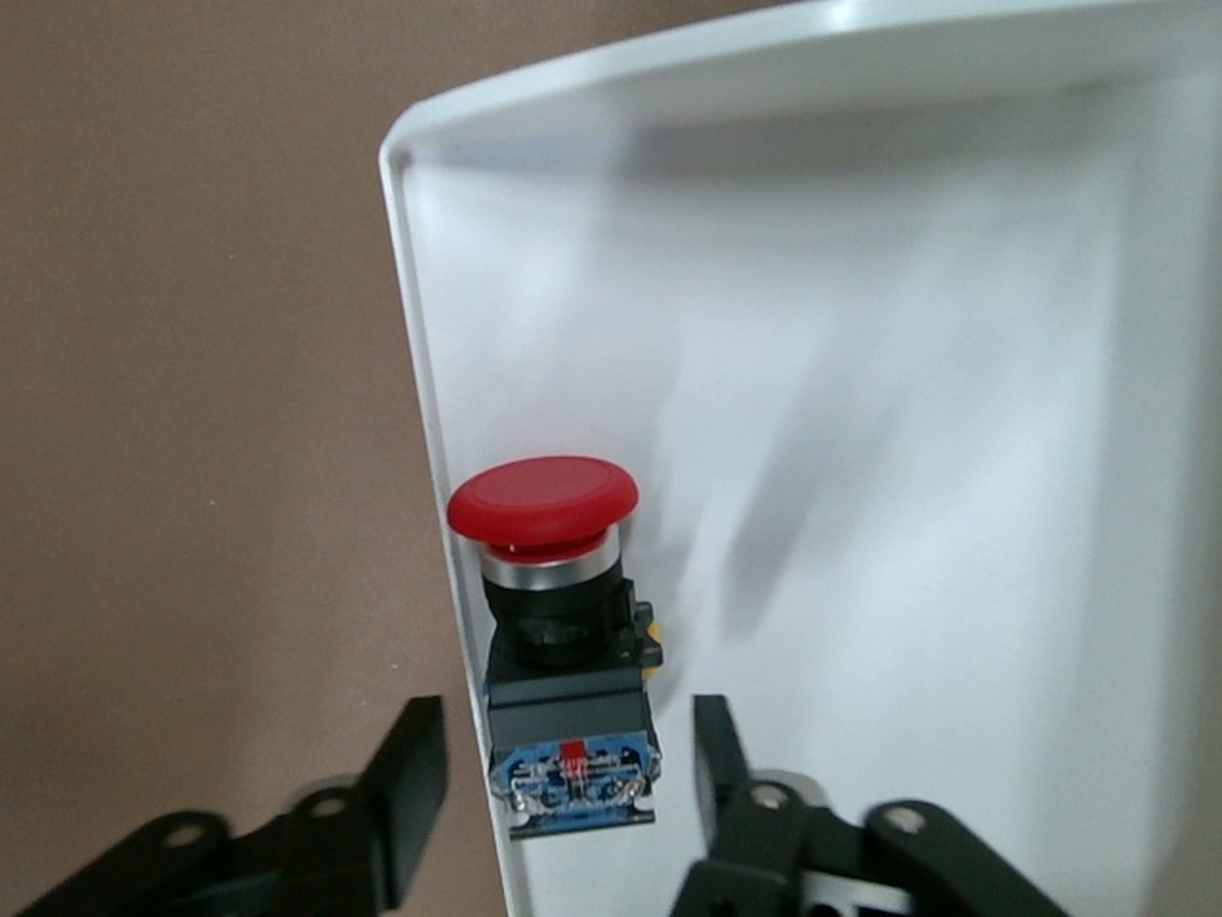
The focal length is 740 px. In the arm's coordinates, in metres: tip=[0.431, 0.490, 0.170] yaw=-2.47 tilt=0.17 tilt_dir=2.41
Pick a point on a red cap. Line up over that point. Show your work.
Red cap: at (541, 511)
Spot straight below the gripper: (566, 730)
Offset right in the image ~ -0.003 m
Offset up in the image ~ 0.054 m
Image right, in the arm's axes = (cos(yaw), sin(yaw)) = (cos(-2.47), sin(-2.47)) = (-0.783, -0.622)
Image up, in the arm's axes = (-sin(yaw), cos(yaw)) = (0.622, -0.783)
Move = offset right * image right + offset up * image up = -0.003 * (-0.783, -0.622) + 0.054 * (0.622, -0.783) = (0.036, -0.040) m
New position = tip + move = (0.431, 0.490) + (0.036, -0.040) = (0.467, 0.450) m
Distance to move = sqrt(0.036**2 + (-0.040)**2) = 0.054 m
Lined up before moving (within 0.02 m)? 0.054 >= 0.02, so no
